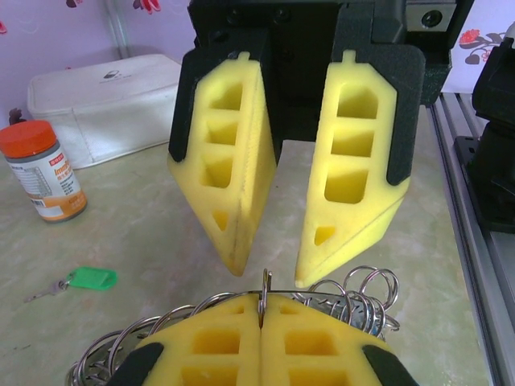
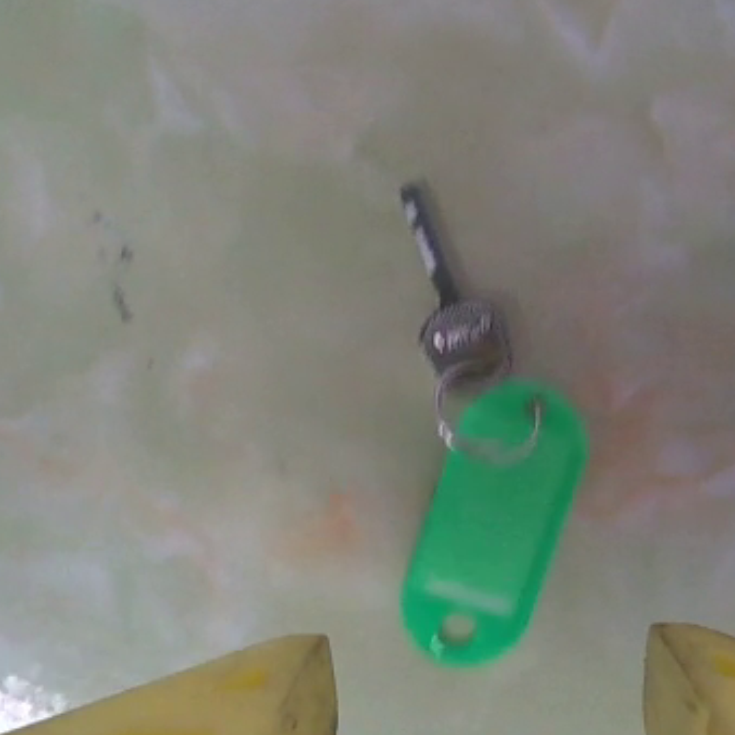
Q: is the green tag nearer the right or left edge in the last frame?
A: Right.
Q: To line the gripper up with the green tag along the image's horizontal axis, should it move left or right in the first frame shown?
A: Left.
